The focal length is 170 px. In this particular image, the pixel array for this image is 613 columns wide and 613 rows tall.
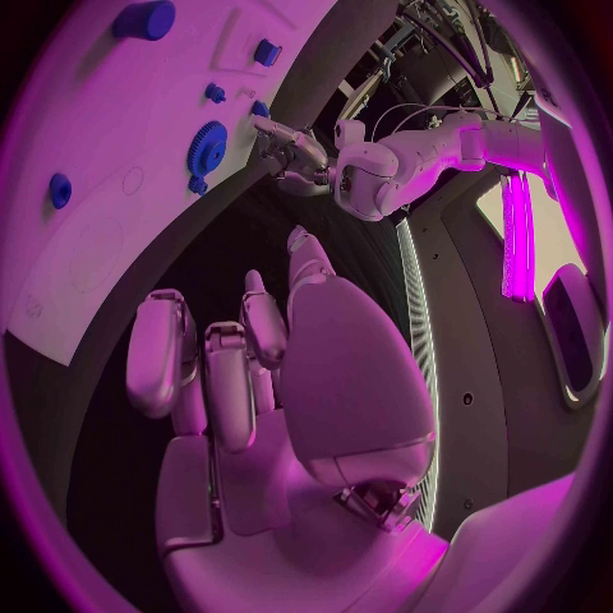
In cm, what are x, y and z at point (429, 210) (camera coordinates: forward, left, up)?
(222.9, -212.9, 128.6)

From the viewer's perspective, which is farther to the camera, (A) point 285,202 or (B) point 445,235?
(B) point 445,235

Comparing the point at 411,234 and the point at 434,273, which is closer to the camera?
the point at 434,273

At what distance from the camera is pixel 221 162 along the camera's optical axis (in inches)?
8.61

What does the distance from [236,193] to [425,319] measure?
1902 millimetres

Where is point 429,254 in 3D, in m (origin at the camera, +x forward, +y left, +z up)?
(1.884, -1.704, 0.552)

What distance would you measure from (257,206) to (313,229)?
38.9 centimetres

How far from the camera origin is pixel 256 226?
75.0 centimetres

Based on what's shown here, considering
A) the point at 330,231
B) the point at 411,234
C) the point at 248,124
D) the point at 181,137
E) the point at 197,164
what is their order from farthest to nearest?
the point at 411,234 → the point at 330,231 → the point at 248,124 → the point at 197,164 → the point at 181,137

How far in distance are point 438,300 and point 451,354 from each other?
1.773 feet

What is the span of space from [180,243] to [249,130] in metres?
0.202

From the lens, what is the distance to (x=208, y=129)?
0.136 meters

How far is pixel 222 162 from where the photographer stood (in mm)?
223

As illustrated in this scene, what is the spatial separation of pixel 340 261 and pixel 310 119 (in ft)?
2.470

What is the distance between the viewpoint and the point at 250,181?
425 mm

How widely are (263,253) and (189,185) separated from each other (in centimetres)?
56.3

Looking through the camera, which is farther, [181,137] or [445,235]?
[445,235]

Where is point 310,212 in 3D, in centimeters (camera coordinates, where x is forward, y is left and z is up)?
(109.4, -6.2, 50.6)

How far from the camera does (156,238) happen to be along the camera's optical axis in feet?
0.596

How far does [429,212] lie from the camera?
2.208 metres

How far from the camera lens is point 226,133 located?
161mm

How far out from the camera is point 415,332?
1.547 meters

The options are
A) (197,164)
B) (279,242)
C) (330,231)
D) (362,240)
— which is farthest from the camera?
(362,240)
